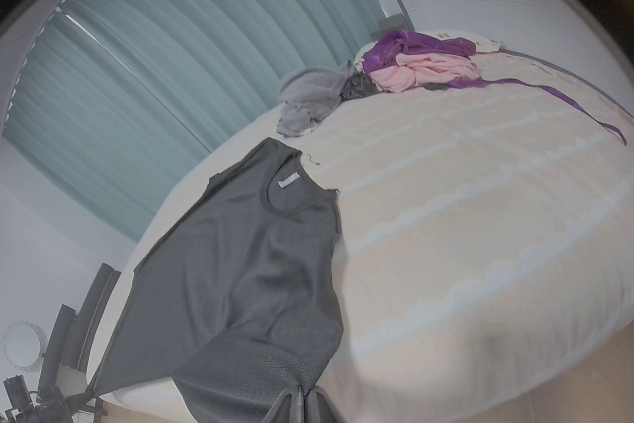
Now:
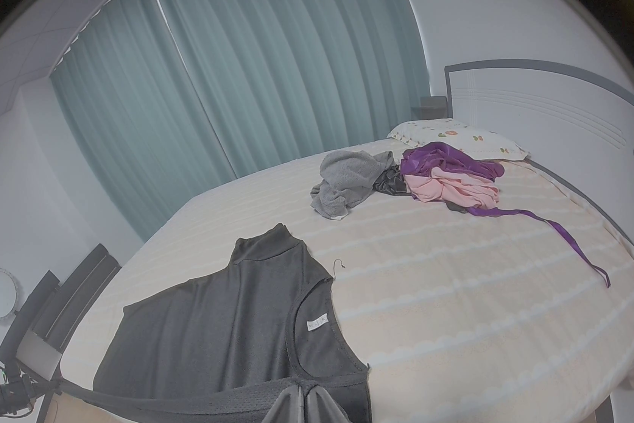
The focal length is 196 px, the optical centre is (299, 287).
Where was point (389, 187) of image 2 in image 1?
[358, 92]
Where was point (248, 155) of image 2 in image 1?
[216, 127]
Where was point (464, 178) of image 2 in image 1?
[433, 57]
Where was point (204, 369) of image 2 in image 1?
[183, 318]
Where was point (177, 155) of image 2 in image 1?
[148, 153]
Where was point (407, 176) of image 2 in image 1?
[372, 74]
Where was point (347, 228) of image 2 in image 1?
[318, 135]
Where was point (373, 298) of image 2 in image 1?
[357, 176]
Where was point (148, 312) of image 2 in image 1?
[140, 292]
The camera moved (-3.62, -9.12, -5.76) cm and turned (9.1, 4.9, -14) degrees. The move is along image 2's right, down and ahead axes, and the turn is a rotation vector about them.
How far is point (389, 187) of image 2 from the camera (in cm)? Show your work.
Same point in image 1: (358, 92)
Lens distortion: too large to triangulate
Estimated depth ≈ 47.4 cm
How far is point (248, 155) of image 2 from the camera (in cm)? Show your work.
Same point in image 1: (216, 127)
Lens distortion: too large to triangulate
Estimated depth ≈ 139.8 cm
